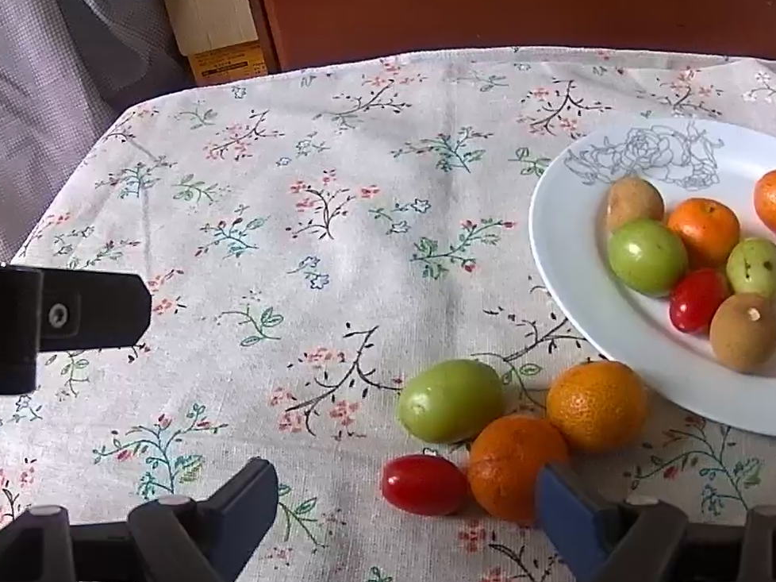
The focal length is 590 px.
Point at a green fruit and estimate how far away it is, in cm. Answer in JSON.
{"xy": [451, 399], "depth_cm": 19.0}
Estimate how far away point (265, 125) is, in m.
0.364
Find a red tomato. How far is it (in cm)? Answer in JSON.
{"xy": [425, 483], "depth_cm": 17.8}
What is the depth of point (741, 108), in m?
0.319
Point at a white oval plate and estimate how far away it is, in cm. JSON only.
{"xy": [580, 213], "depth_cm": 25.5}
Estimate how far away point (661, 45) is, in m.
0.348
